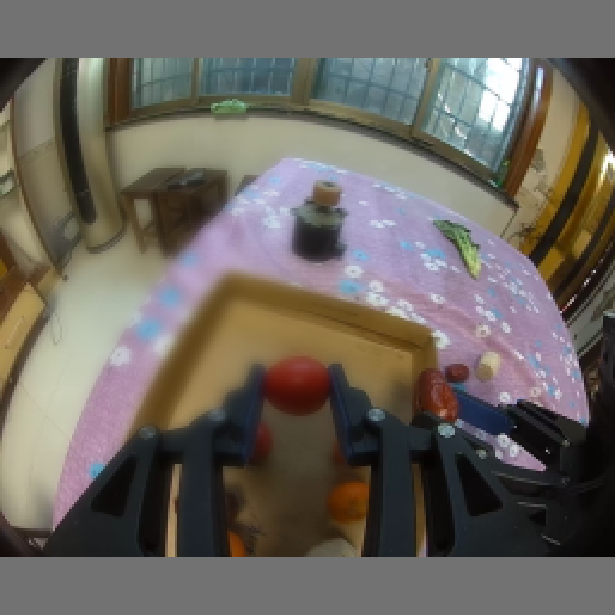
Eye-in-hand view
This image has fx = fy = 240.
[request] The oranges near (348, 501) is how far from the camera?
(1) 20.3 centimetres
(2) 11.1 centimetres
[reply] 2
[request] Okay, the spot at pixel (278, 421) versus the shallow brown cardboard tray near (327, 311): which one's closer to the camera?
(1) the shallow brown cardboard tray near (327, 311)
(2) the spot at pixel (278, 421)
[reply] 2
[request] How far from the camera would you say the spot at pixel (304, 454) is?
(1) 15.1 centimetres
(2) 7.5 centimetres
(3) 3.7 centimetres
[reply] 1
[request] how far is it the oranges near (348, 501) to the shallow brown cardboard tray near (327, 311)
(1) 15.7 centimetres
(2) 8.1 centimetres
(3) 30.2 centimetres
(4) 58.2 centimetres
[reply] 1
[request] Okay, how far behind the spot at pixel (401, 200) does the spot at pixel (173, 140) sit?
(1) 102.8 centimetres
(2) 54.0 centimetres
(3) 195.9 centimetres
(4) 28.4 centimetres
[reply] 2
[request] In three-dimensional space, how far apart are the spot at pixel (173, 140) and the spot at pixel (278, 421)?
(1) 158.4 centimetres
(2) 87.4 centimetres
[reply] 1
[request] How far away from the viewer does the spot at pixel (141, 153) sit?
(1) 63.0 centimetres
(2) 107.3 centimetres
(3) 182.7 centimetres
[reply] 2
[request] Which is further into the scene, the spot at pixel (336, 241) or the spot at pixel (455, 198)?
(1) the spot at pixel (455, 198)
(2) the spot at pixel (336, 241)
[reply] 1
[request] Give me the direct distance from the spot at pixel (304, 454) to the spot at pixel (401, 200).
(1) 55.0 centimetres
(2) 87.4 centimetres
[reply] 1
